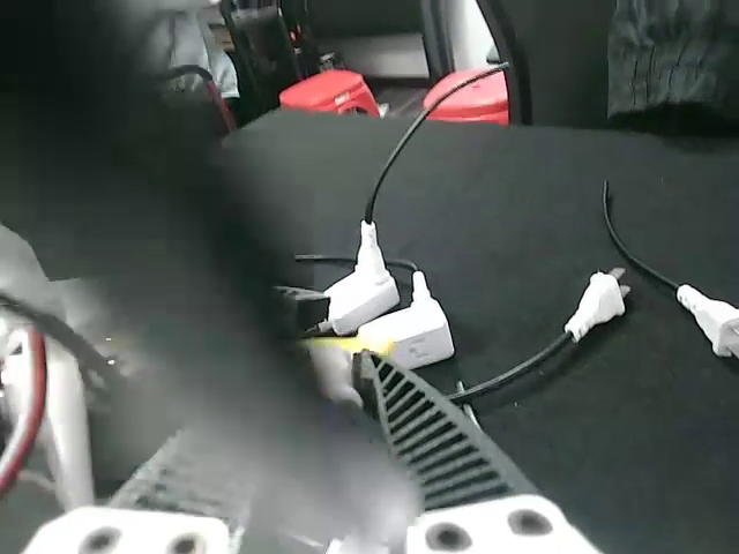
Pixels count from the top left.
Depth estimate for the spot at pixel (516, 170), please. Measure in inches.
16.5 inches
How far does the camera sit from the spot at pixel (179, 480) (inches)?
3.3 inches
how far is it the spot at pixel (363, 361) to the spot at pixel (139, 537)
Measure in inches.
2.4 inches
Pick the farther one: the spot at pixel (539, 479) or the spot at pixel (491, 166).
The spot at pixel (491, 166)
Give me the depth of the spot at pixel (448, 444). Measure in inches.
3.6 inches
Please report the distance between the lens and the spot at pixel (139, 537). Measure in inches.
2.8 inches
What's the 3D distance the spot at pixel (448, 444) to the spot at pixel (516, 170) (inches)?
14.3 inches
